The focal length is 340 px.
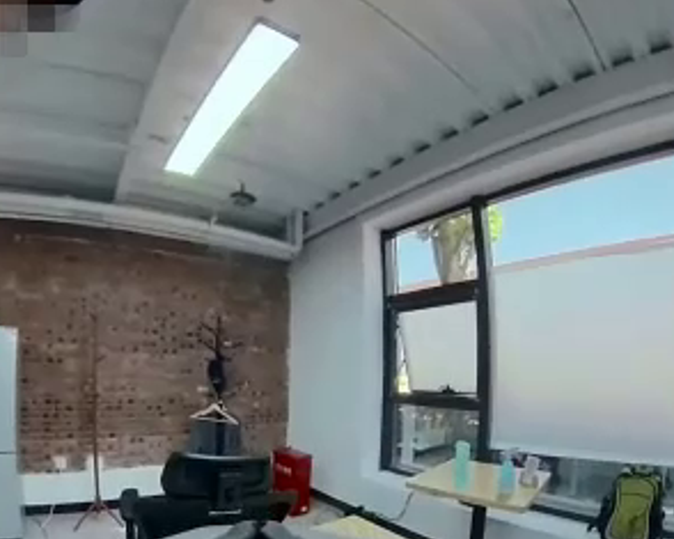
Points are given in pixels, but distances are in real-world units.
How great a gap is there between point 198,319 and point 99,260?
1.054 meters

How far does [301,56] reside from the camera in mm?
1786

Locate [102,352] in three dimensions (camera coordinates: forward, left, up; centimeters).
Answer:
(239.7, 193.9, -61.8)

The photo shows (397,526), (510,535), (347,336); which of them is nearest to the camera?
(510,535)

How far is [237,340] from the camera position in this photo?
3276 millimetres

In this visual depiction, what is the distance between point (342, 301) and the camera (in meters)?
3.189

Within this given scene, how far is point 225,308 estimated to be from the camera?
3283 millimetres

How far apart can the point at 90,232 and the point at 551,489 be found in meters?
4.029

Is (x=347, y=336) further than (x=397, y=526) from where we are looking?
Yes

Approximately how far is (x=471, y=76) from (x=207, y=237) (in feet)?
7.654

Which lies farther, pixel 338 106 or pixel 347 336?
pixel 347 336

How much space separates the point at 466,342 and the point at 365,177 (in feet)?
5.109

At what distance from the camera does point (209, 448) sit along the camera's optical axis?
264.9cm

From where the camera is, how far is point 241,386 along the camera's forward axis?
319.2cm

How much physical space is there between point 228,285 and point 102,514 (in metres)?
2.414

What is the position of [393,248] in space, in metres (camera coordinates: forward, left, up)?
(3.251, -0.509, 0.192)

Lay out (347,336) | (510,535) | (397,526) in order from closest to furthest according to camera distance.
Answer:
1. (510,535)
2. (397,526)
3. (347,336)

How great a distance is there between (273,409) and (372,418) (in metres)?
1.143

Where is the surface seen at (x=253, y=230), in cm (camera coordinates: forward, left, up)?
(369.1, 87.7, 43.5)

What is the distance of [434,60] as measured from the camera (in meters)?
1.848

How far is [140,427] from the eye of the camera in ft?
8.022

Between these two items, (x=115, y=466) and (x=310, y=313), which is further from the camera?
(x=310, y=313)

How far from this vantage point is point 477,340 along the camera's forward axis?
2.442 m
